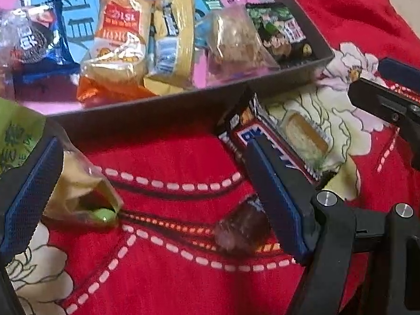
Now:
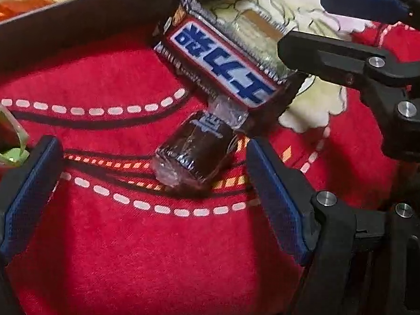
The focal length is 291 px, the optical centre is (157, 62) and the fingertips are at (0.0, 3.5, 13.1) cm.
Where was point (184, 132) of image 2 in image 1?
[242, 209]
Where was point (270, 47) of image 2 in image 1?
[310, 148]
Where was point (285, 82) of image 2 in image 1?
[319, 179]
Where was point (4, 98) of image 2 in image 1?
[95, 166]
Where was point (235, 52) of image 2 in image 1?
[287, 152]
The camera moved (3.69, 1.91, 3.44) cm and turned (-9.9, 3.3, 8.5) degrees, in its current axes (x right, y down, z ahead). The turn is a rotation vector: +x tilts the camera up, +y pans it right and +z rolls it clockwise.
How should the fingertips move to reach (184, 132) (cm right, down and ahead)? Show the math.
Match in image 1: (242, 209)
Lens distortion: too large to triangulate
Estimated depth ≈ 11.7 cm
Right of the camera = (x - centre x) × depth / focal length = (184 - 157) × 11.7 / 291 = 1.1 cm
Down from the camera = (y - centre y) × depth / focal length = (132 - 62) × 11.7 / 291 = 2.8 cm
From the fingertips = (right, down, depth) - fingertips = (1.1, 2.8, 11.7) - (0.0, 3.5, 13.1) = (1.1, -0.7, -1.4) cm
Is that point where the fingertips would close? yes
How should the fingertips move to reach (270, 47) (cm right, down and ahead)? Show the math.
Match in image 1: (310, 148)
Lens distortion: too large to triangulate
Estimated depth ≈ 14.1 cm
Right of the camera ≈ 5.8 cm
Down from the camera ≈ -0.8 cm
From the fingertips = (right, down, depth) - fingertips = (5.8, -0.8, 14.1) - (0.0, 3.5, 13.1) = (5.8, -4.3, 1.0) cm
Is that point where the fingertips would close? no
